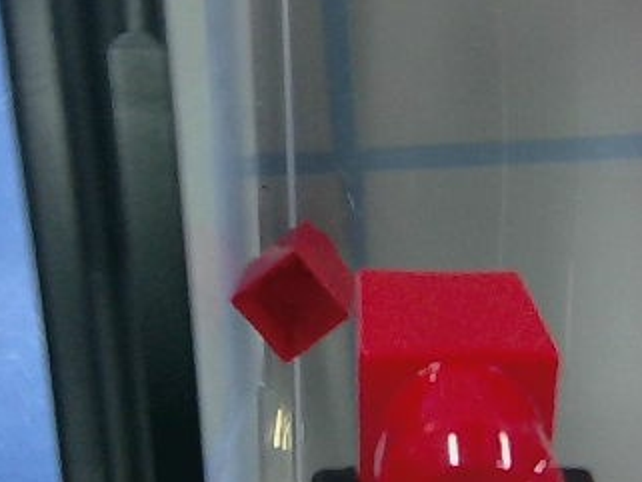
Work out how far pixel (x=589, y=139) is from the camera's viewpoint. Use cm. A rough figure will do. 36 centimeters
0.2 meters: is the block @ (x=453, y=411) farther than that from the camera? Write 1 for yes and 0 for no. 0
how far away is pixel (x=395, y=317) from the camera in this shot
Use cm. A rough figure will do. 16 centimeters
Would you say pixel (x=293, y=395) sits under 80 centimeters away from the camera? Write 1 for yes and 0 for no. 1
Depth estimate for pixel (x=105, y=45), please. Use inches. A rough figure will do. 8 inches
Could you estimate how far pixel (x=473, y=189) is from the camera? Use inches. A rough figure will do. 15 inches
